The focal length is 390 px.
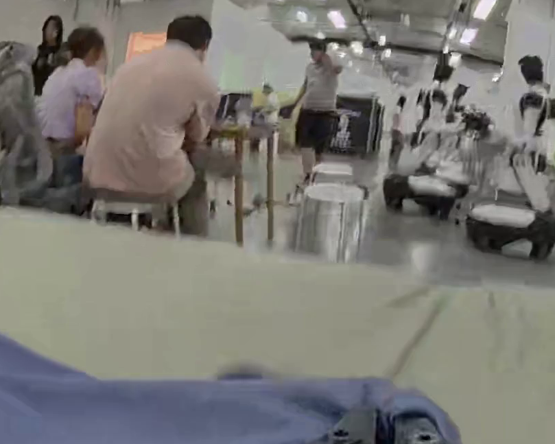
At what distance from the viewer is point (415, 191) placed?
341.7 cm

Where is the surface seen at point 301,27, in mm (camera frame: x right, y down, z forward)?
(307, -4098, 7719)

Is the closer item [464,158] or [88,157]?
[88,157]

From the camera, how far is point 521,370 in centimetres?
48.4

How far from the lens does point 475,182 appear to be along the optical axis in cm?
343.9

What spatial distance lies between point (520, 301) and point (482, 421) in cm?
44.1

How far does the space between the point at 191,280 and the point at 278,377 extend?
36.0cm

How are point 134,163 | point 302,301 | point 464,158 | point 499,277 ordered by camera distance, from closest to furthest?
point 302,301 < point 134,163 < point 499,277 < point 464,158

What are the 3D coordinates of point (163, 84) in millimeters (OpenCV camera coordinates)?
(-452, -509, 1419)

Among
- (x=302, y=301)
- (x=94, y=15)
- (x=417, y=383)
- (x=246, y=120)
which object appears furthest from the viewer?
(x=94, y=15)

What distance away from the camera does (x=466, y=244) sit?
9.014 ft

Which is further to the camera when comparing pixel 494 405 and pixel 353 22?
pixel 353 22

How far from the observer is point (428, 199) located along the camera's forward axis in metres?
3.406

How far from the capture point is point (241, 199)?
6.654 ft

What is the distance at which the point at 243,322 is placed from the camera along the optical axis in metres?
0.649

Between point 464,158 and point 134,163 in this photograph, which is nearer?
point 134,163

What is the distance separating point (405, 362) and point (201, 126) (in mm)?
1340

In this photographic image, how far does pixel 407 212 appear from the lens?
3585 mm

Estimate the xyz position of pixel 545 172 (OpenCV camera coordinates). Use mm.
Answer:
(1964, -402, 2410)

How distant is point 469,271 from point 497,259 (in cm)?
42.9

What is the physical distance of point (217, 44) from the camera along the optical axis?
6649 millimetres

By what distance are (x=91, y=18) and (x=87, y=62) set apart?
614.8 cm

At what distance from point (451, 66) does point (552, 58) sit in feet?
8.117
